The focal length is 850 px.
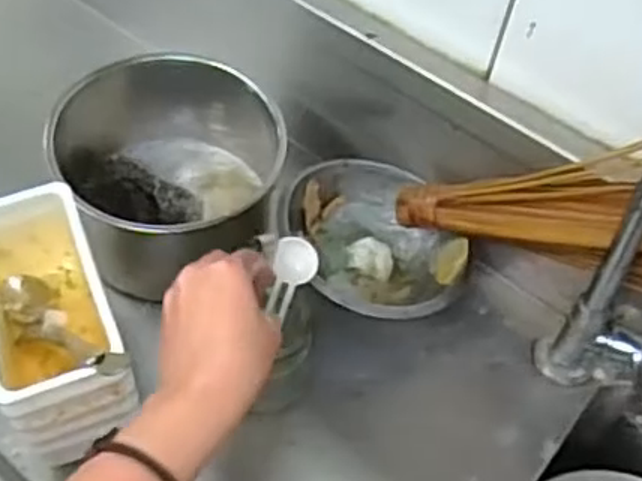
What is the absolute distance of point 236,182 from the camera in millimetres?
740

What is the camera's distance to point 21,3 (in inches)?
35.41

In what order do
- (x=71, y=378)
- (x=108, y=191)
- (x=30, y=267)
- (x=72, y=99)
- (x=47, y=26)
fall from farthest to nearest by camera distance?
1. (x=47, y=26)
2. (x=108, y=191)
3. (x=72, y=99)
4. (x=30, y=267)
5. (x=71, y=378)

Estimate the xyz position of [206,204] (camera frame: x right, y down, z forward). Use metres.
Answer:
(-0.096, -0.030, 0.705)

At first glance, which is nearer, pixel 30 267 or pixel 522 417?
pixel 30 267

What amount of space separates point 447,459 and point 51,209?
12.97 inches

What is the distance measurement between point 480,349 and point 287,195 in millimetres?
195

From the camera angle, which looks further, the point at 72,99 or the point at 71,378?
the point at 72,99

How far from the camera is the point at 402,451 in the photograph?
621 millimetres

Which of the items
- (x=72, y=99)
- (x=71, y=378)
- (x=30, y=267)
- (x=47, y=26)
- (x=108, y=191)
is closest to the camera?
(x=71, y=378)

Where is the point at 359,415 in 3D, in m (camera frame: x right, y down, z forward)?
(0.028, 0.129, 0.630)

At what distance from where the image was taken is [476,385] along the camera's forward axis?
0.655 meters

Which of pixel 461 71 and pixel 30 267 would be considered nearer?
pixel 30 267

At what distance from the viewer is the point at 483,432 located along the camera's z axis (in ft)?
2.079

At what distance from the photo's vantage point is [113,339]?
48.0cm

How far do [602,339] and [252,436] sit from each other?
262 mm

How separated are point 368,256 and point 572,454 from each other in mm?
244

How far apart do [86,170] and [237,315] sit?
30.3 cm

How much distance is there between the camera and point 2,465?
0.582 metres

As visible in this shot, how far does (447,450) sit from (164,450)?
0.918ft

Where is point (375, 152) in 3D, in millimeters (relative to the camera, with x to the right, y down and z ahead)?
(47, -76, 730)

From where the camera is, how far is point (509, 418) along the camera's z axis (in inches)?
25.31

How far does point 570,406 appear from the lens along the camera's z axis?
2.150 feet
